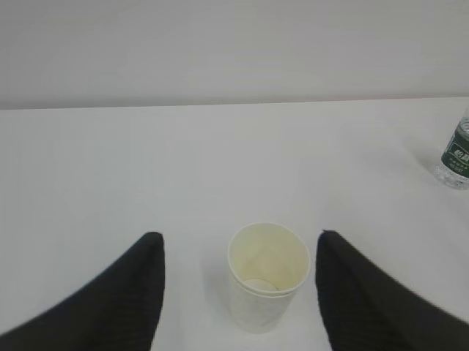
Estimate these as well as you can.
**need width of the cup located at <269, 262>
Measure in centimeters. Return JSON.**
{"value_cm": 6.4}

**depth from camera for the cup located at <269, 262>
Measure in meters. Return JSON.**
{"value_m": 0.362}

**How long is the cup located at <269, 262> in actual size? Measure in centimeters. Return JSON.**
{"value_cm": 9.8}

